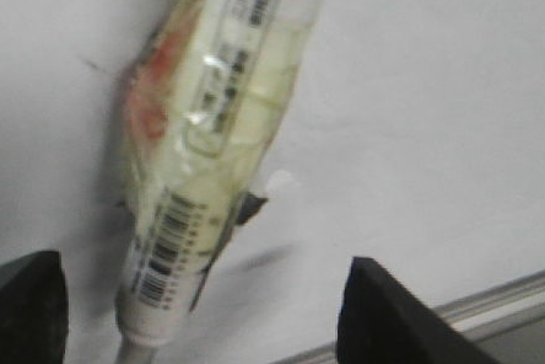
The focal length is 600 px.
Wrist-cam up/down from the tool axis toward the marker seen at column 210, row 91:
Up.
